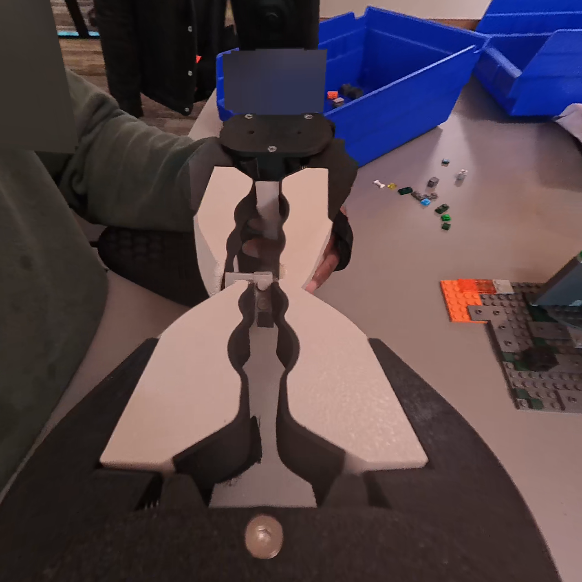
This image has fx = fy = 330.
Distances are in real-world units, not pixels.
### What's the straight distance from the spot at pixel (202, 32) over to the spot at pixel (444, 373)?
around 134.0 cm

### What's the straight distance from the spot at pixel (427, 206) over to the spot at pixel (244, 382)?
around 40.4 cm

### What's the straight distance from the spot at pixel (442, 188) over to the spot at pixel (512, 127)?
around 19.9 cm

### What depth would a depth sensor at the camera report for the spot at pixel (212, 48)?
around 112.7 cm

